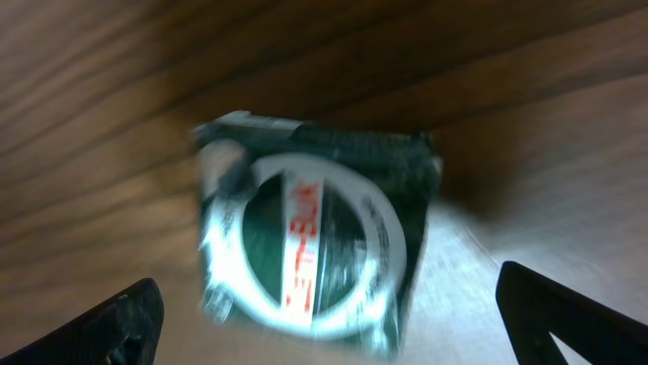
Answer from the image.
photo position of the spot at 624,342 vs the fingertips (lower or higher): lower
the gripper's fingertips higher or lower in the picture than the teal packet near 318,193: lower
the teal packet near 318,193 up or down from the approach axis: up
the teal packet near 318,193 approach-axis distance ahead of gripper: 0.5 cm
